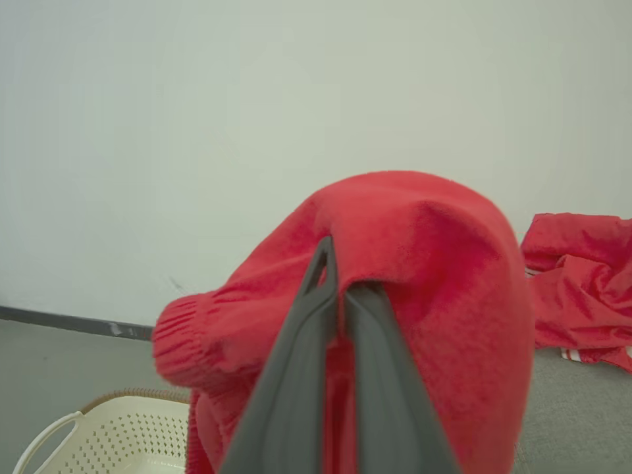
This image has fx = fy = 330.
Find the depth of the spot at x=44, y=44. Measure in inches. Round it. ~20 inches
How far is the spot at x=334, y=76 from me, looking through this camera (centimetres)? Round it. ~47 centimetres
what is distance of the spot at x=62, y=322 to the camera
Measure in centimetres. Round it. ~84 centimetres
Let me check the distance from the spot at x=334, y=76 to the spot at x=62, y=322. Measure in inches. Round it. ~35 inches
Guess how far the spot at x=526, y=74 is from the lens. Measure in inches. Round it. ~17 inches
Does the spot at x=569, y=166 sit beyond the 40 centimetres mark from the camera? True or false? true
